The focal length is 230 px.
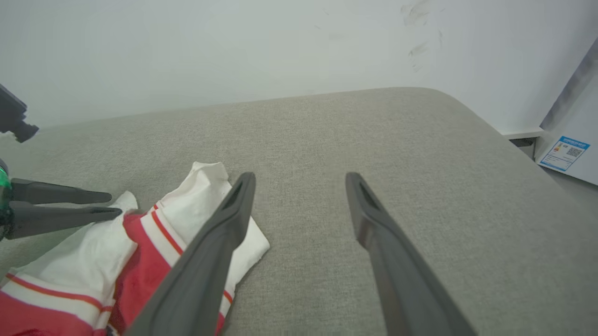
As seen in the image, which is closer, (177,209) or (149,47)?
(177,209)

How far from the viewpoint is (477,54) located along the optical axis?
1.886 feet

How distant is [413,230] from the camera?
216 millimetres

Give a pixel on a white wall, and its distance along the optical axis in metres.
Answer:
(233,46), 0.534 metres

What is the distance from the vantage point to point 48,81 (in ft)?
1.805

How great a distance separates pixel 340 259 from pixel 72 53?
743mm

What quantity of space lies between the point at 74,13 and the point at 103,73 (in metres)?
0.133

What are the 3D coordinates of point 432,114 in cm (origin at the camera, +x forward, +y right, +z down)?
(36.9, 22.0, -8.5)

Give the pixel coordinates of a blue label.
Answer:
[562,152]

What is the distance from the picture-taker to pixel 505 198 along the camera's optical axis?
237mm

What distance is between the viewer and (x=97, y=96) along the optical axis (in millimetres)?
586

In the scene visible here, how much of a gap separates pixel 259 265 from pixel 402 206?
15.5 centimetres

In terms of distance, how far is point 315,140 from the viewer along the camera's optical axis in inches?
12.78

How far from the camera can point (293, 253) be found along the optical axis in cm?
20.8

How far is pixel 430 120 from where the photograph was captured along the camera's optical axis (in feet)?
1.164

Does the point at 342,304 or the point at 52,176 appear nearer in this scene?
the point at 342,304

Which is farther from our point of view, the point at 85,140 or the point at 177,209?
the point at 85,140

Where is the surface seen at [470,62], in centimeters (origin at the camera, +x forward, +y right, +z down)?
(58.7, 45.9, -27.5)

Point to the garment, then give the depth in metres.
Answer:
(94, 262), 0.160 metres

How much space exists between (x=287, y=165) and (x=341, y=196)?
8.0 centimetres
